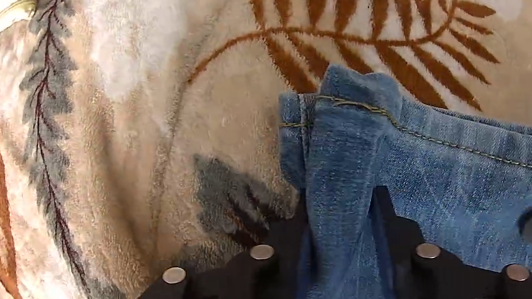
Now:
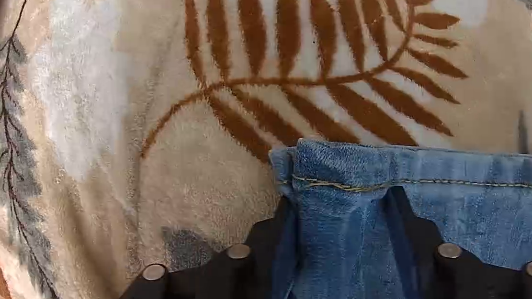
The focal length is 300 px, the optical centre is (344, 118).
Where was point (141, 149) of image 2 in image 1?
[189, 75]
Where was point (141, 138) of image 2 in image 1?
[191, 65]
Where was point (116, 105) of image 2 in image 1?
[172, 34]
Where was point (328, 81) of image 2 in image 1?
[377, 42]
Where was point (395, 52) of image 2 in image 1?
[438, 28]
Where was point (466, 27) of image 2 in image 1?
[501, 20]
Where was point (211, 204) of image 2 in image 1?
[251, 135]
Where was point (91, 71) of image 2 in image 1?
[150, 3]
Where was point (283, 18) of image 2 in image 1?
out of view
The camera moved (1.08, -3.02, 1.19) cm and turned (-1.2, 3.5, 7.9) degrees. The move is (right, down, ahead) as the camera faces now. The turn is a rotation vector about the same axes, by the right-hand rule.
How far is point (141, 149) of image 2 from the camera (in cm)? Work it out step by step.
In image 1: (189, 75)
Lens distortion: too large to triangulate
Depth ≈ 13.1 cm
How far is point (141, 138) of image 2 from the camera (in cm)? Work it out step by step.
In image 1: (191, 65)
Lens distortion: too large to triangulate
Depth ≈ 13.2 cm
